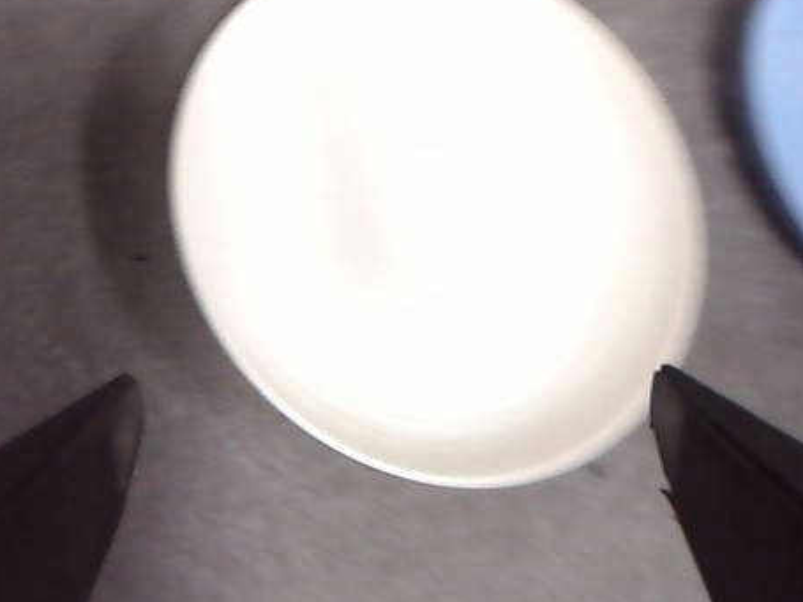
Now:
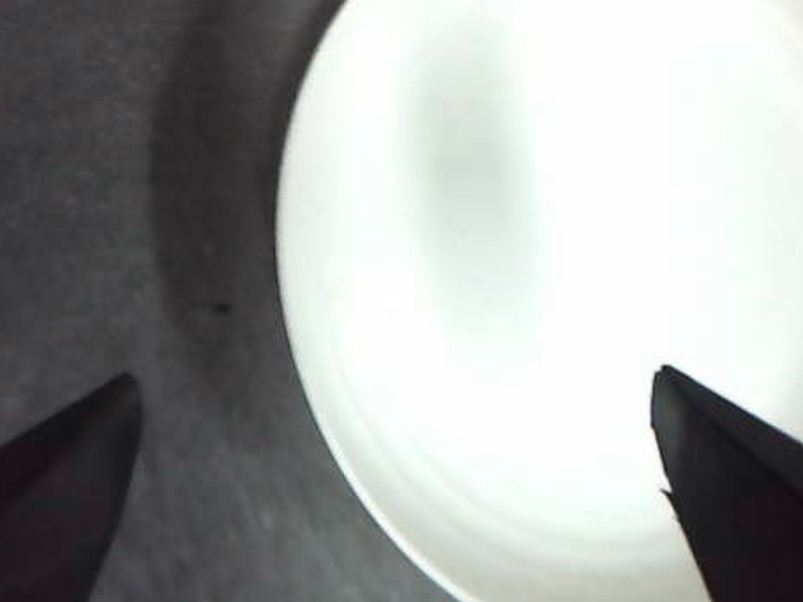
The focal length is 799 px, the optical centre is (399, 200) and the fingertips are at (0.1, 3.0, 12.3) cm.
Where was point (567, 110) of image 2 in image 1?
[394, 113]
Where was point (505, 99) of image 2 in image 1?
[346, 107]
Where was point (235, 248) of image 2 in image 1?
[147, 214]
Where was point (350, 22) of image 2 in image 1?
[220, 53]
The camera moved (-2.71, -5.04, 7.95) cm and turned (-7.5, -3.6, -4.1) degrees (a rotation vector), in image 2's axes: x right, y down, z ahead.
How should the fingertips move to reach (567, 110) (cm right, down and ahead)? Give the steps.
In image 1: (394, 113)
Lens distortion: small
Corrected for the turn = (394, 113) rotated by (7.5, 3.6, 4.1) degrees = (455, 6)
Shift in x = 455 − 567 = -112 px
Pixels from centre = 455 − 399 = 56 px
Depth = (focal length × move right − pixels from centre × move ahead) / shift = (799 × (-2.71) − 56 × 7.95) / (-112) = (-2165.29 − 445.2) / (-112) = -2610.49 / (-112) = 23.3 cm
Right of the camera = (x − centre x) × depth / focal length = (567 − 399) × 23.3 / 799 = 4.9 cm
Down from the camera = (y − centre y) × depth / focal length = (110 − 200) × 23.3 / 799 = -2.6 cm
Offset = (right, down, depth) − fingertips = (4.9, -2.6, 23.3) − (0.1, 3.0, 12.3) = (4.8, -5.6, 11.0) cm
Between the fingers? no
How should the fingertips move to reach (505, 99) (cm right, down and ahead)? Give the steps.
In image 1: (346, 107)
Lens distortion: small
Corrected for the turn = (346, 107) rotated by (7.5, 3.6, 4.1) degrees = (406, -3)
Shift in y = -3 − 99 = -102 px
Pixels from centre = -3 − 200 = -203 px
Depth = (focal length × move down − pixels from centre × move ahead) / shift = (799 × (-5.04) − (-203) × 7.95) / (-102) = (-4026.96 − (-1613.85)) / (-102) = -2413.11 / (-102) = 23.7 cm
Right of the camera = (x − centre x) × depth / focal length = (505 − 399) × 23.7 / 799 = 3.1 cm
Down from the camera = (y − centre y) × depth / focal length = (99 − 200) × 23.7 / 799 = -3.0 cm
Offset = (right, down, depth) − fingertips = (3.1, -3.0, 23.7) − (0.1, 3.0, 12.3) = (3.0, -6.0, 11.4) cm
Between the fingers? no
